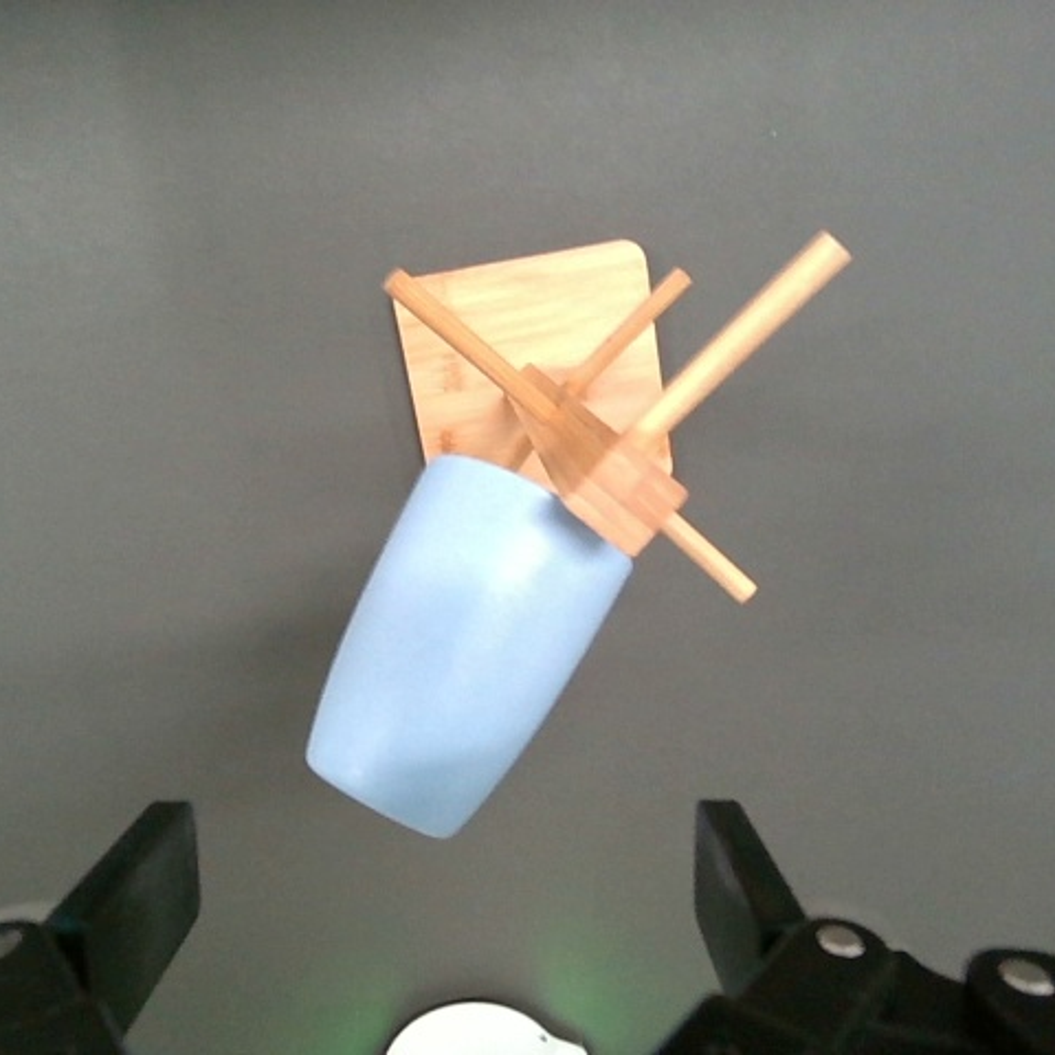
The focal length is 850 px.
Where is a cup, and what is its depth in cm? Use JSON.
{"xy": [491, 592], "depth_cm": 25.2}
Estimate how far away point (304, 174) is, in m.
0.525
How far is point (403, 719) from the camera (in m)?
0.250
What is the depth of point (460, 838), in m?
0.638
